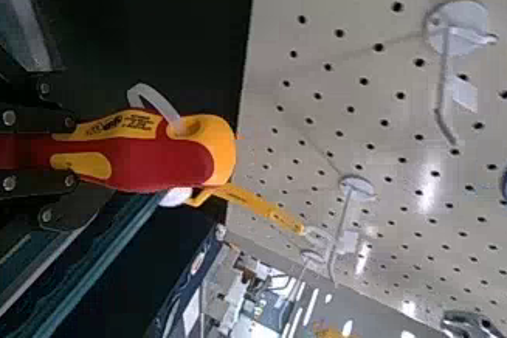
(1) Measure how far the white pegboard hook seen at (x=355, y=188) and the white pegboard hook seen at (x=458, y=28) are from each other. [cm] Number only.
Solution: 17.1
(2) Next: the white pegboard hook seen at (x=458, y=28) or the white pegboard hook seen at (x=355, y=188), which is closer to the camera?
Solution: white pegboard hook seen at (x=458, y=28)
